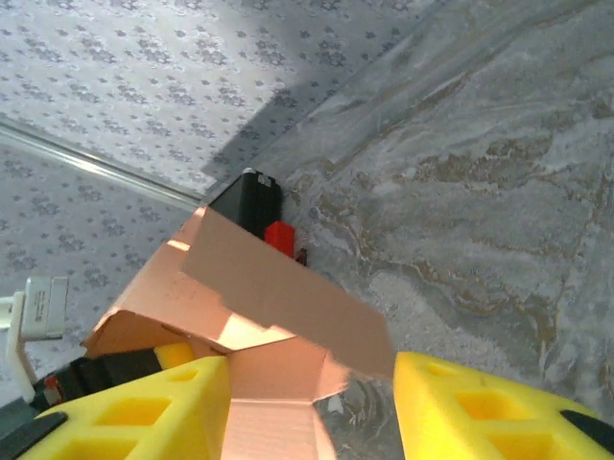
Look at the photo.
<question>Given the surface at (56,273) and the box at (278,297), return the one closer to the camera. Answer in a sentence.</question>
<answer>The box at (278,297) sits closer.</answer>
<question>distance camera the surface at (437,276)
(Unit: mm) A rough figure will do. Tell me briefly.</question>
<answer>Depth: 309 millimeters.</answer>
<question>For the surface at (371,90) and the surface at (590,394), which is farther from the camera? Tell me briefly.</question>
<answer>Probably the surface at (371,90).</answer>
<question>What is the distance between the camera and the surface at (31,165)? (Unit: mm) A rough figure will do. Tell me briefly.</question>
<answer>Depth: 751 millimeters.</answer>
<question>Say the depth of the surface at (565,435). (Unit: mm) A rough figure will do. Tell me briefly.</question>
<answer>Approximately 56 millimeters.</answer>
<question>What depth does the camera see the surface at (390,359) at? (Unit: mm) A rough figure will do. Tell me briefly.</question>
<answer>Looks like 162 millimeters.</answer>
